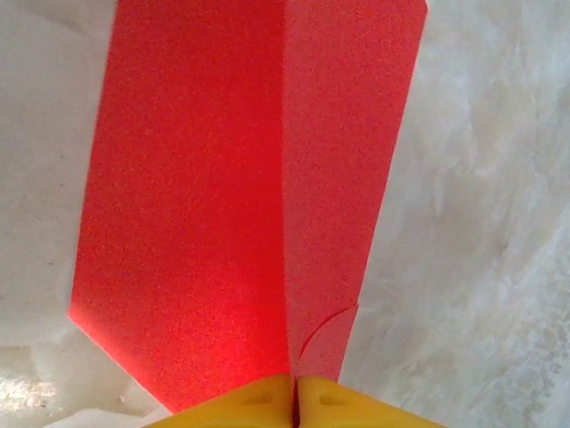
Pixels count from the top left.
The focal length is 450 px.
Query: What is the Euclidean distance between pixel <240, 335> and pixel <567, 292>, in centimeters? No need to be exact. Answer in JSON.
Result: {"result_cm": 34}
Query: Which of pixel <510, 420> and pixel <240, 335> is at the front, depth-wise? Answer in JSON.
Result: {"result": "pixel <240, 335>"}
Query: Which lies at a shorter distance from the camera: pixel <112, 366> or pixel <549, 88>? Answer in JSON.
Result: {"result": "pixel <112, 366>"}
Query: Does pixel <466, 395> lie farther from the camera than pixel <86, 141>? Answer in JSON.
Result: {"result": true}
